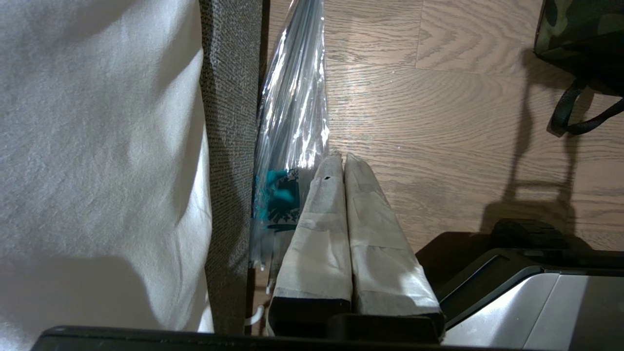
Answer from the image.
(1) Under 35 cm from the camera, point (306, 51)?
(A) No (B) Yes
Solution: A
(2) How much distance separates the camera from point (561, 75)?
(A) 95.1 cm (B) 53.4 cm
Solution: B
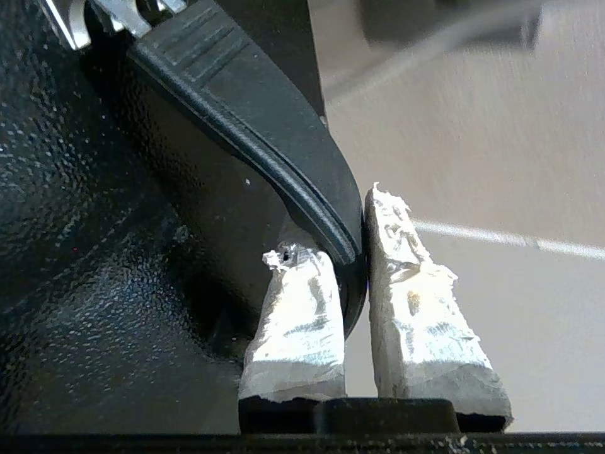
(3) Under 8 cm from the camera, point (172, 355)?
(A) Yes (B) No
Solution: B
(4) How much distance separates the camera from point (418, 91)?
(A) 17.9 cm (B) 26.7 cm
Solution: B
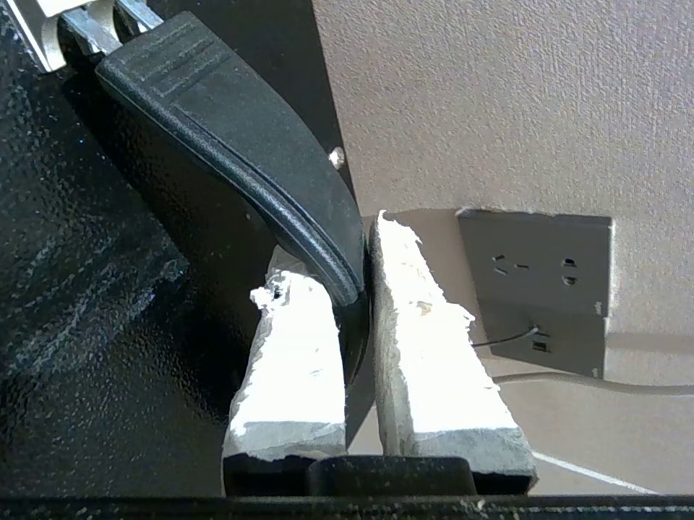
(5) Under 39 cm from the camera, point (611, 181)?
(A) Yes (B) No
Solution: A
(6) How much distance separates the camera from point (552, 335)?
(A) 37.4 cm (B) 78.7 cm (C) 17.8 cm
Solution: A
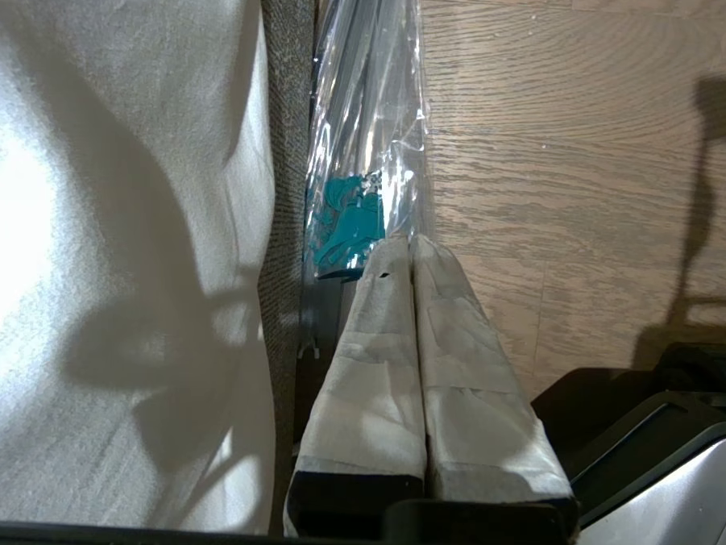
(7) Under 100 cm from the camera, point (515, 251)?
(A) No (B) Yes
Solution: B
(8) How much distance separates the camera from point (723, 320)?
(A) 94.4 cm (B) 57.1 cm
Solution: B
